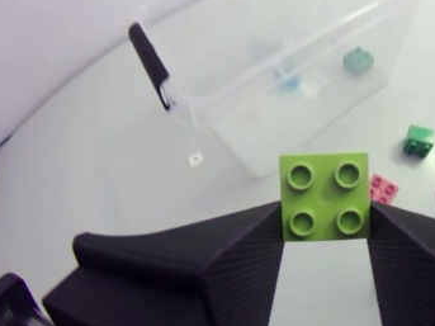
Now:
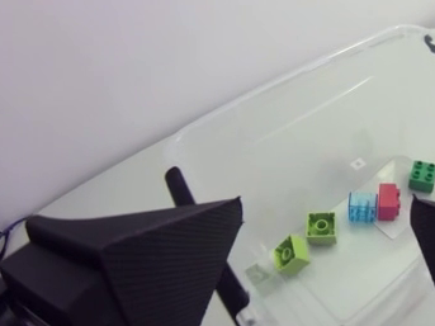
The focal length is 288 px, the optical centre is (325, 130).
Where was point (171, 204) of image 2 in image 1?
[136, 87]
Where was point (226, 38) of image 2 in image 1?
out of view
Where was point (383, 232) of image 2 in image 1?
[303, 92]
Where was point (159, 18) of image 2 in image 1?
out of view
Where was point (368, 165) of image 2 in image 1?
[295, 41]
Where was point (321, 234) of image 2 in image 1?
hidden
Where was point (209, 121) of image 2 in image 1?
out of view
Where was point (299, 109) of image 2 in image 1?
out of view
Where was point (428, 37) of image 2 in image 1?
out of view
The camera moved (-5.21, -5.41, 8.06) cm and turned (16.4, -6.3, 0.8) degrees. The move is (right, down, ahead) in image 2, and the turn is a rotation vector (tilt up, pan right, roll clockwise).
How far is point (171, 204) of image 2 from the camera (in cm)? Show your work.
In image 1: (136, 87)
Lens distortion: too large to triangulate
Depth ≈ 36.9 cm
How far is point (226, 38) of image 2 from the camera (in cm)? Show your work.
In image 1: out of view, so can't triangulate
Depth ≈ 47.1 cm
